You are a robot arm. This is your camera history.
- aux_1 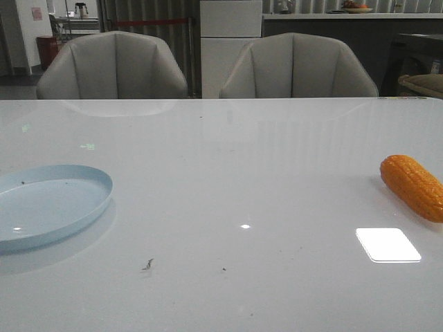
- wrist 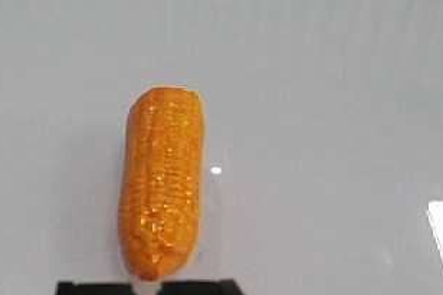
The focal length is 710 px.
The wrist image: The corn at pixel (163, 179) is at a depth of 13.3 in.
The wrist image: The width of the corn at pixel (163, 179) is 1.5 in.
